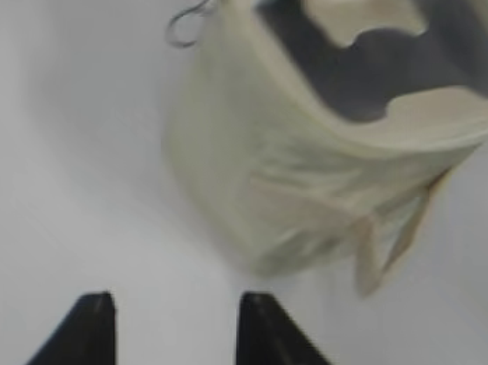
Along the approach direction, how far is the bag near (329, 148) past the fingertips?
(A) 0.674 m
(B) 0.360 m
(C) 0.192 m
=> C
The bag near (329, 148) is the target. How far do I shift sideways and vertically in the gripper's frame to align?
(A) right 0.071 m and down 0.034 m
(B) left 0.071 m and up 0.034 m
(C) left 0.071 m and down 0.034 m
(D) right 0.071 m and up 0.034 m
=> A
